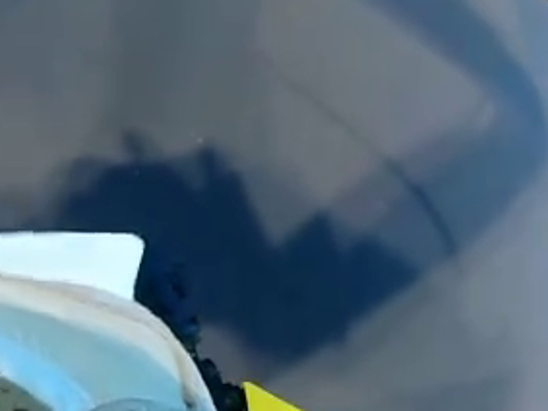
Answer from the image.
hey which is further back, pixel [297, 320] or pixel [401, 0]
Pixel [401, 0]
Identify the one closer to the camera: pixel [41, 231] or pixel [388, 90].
Pixel [41, 231]
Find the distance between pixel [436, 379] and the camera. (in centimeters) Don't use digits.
Thirty-seven centimetres
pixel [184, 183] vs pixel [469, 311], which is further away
Pixel [469, 311]
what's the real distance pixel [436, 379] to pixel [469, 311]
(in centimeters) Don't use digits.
Eight centimetres
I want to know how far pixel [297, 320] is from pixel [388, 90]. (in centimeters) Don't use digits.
Twenty-two centimetres
